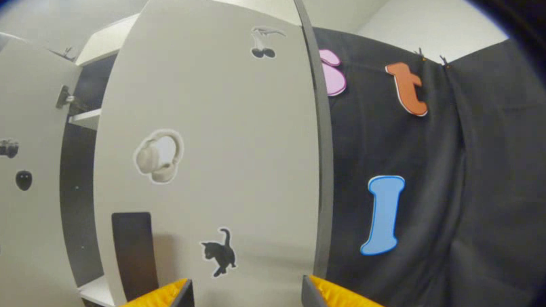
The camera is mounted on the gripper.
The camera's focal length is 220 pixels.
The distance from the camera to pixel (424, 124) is 29 inches.
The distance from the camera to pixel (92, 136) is 16 inches.
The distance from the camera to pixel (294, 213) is 10 inches.
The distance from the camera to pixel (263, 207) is 10 inches.
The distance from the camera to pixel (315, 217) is 10 inches.
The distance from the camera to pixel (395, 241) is 25 inches.
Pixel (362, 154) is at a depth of 27 inches.
